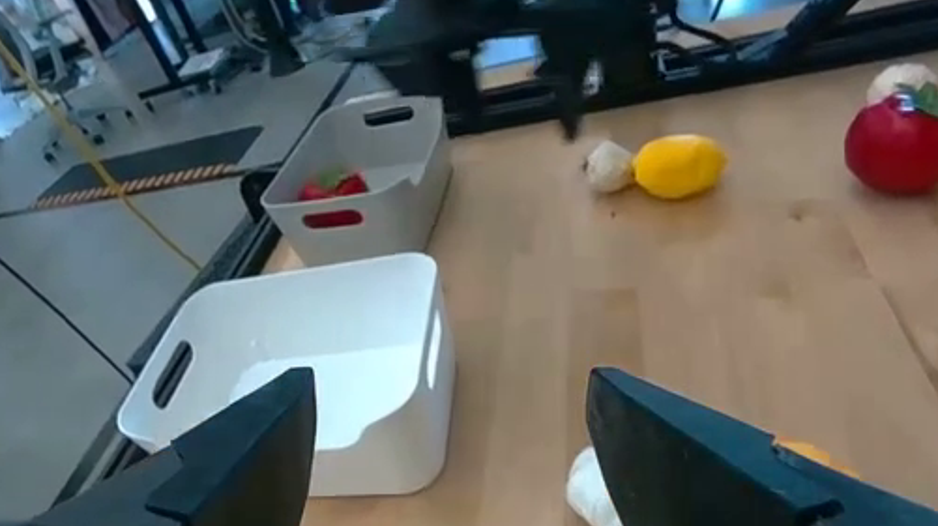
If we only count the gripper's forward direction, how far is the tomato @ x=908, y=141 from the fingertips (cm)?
30.4
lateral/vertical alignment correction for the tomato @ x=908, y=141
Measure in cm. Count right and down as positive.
31.8, -1.9
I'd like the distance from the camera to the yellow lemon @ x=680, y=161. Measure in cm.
46.7
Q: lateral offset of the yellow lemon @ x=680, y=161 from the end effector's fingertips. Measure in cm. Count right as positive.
20.6
